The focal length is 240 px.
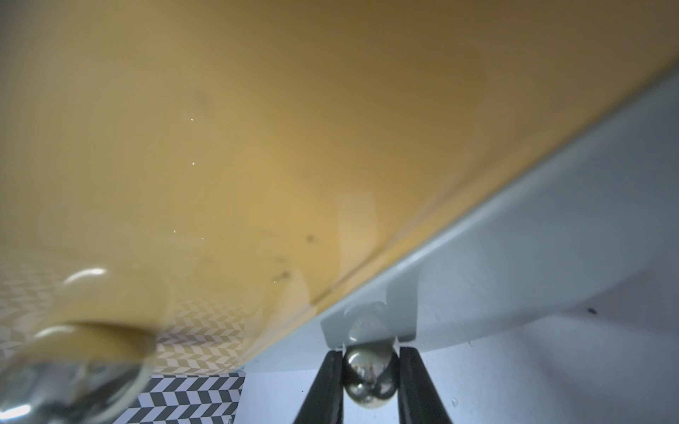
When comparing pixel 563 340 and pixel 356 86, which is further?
pixel 563 340

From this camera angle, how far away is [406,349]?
0.09m

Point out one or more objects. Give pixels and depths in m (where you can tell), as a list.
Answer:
- knob (369,378): 0.083 m
- lowest drawer (514,239)

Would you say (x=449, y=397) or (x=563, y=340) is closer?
(x=563, y=340)

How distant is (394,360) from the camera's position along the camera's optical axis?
0.09m

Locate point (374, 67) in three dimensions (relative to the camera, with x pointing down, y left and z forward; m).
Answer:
(-0.015, -0.002, 0.025)

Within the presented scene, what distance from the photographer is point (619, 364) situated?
7.5 cm

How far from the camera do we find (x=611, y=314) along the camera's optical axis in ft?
0.26

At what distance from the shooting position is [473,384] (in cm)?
10.9

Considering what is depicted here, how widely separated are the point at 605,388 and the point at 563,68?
103 millimetres

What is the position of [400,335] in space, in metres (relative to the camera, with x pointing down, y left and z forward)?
(0.041, -0.018, 0.090)

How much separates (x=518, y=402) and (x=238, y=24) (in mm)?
134

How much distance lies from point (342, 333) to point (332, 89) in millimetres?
76

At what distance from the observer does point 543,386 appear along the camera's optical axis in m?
0.09

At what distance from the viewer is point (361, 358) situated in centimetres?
8.6

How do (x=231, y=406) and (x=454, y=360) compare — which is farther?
(x=231, y=406)

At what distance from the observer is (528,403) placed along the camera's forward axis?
91 millimetres

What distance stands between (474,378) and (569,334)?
4.4cm
